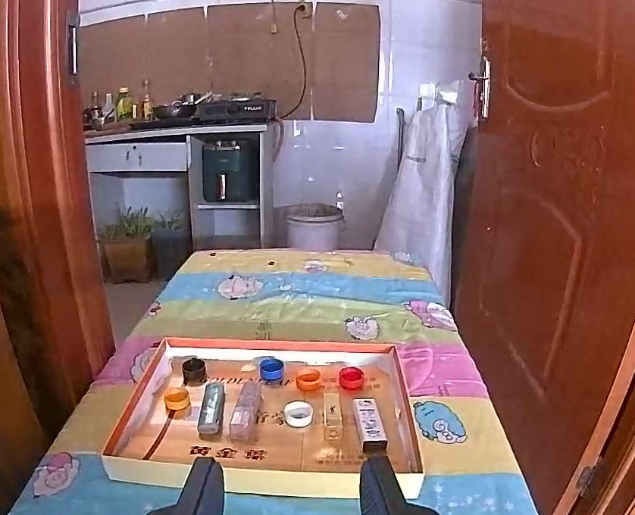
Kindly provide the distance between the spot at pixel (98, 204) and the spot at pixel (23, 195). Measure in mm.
Around 1830mm, point to point.

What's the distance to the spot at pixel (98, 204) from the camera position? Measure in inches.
It's 82.0in away.

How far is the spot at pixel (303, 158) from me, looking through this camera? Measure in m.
It's about 2.416m away.

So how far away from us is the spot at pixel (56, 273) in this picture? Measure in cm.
Approximately 48.5cm.

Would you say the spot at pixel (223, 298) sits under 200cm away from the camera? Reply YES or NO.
YES

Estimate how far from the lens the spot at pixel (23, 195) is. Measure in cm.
42.5cm or so.

